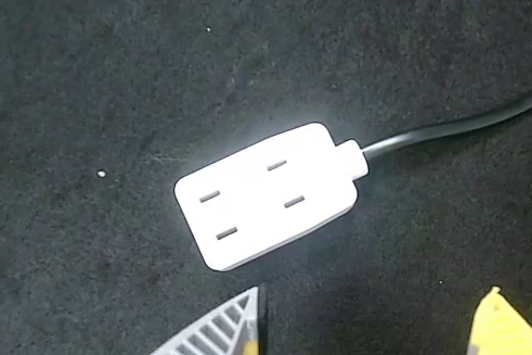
**Tell me the width of the white outlet socket at [269, 195] in the real world.**
0.031 m

**how long is the thing, the white outlet socket at [269, 195]**
0.057 m

